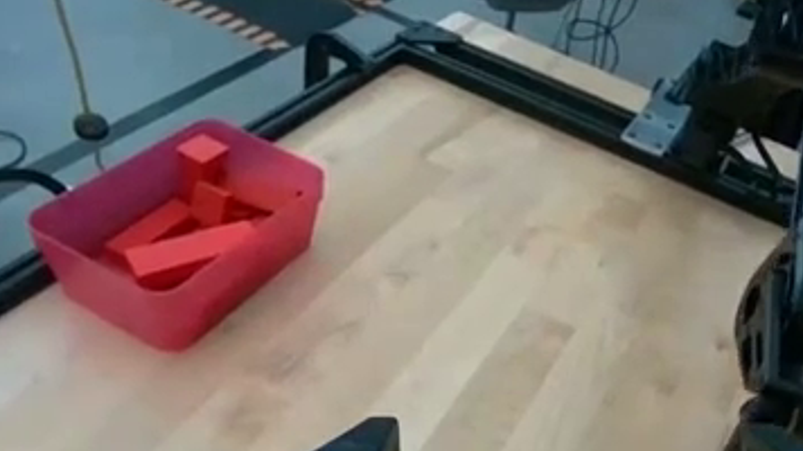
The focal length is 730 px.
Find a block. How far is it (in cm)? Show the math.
Location: (165, 260)
Edge pixels: (135, 272), (241, 243)
Apparent size = √((241 - 135)² + (272 - 243)²) = 110 px
Real size ≈ 7.4 cm
Depth = focal length × real size / apparent size = 730 × 7.4 / 110 = 49.1 cm
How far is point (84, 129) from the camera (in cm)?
192.4
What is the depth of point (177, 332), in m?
0.50
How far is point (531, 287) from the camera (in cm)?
63.7
